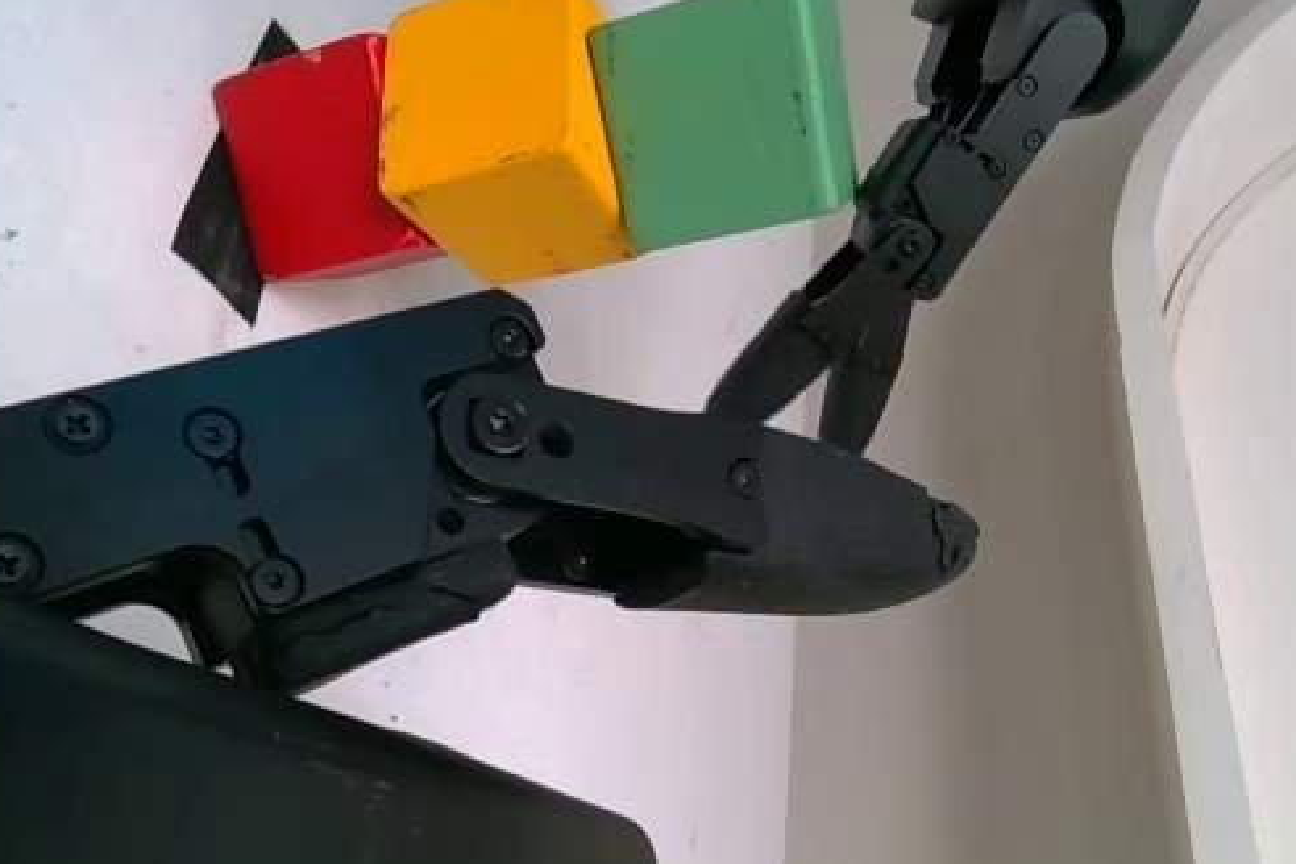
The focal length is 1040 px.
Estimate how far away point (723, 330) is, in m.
0.693
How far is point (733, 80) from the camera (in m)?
0.227
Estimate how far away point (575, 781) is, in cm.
42.5
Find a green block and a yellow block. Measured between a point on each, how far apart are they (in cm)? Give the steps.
Green block: at (725, 104), depth ≈ 22.9 cm
Yellow block: at (496, 156), depth ≈ 22.3 cm
Gap across the image ≈ 5.2 cm
Depth gap = 22.9 - 22.3 = 0.6 cm
Straight-line distance = √(gap across the image² + depth gap²) = √(5.2² + 0.6²) = 5.2 cm
